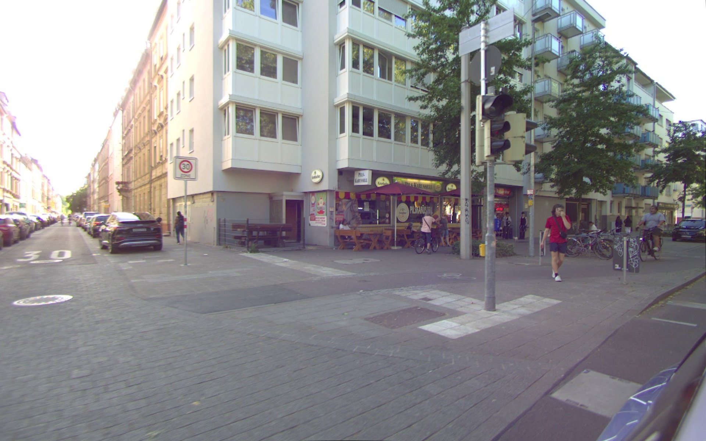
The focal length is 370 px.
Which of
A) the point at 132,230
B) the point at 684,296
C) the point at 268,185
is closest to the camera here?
the point at 684,296

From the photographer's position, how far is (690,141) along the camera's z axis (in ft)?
95.4

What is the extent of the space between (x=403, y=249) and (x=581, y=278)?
7.56 metres

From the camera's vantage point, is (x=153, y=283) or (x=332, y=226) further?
(x=332, y=226)

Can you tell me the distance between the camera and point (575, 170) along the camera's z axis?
17.8m

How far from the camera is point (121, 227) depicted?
45.6 feet

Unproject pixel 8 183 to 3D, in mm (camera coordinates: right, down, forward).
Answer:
(-46441, -4321, 49890)

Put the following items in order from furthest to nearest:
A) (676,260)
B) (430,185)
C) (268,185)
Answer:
(430,185) → (268,185) → (676,260)

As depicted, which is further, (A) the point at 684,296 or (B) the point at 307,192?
(B) the point at 307,192

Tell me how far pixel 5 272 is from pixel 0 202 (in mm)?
50269

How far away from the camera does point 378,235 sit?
1595cm

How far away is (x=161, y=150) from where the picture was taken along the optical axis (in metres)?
26.5

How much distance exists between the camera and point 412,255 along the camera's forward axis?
510 inches

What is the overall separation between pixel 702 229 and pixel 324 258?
2749 centimetres

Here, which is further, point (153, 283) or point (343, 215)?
point (343, 215)

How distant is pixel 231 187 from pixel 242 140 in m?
2.27

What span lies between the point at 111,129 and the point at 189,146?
156 feet

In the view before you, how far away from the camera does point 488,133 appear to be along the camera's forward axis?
5646 mm

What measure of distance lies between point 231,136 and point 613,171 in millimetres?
18006

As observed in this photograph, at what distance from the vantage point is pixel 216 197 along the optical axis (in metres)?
16.7

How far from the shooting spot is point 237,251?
45.9 feet

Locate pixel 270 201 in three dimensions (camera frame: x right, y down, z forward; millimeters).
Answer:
(-3873, -679, 18116)

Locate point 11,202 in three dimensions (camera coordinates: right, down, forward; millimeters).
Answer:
(-49934, -1931, 54172)
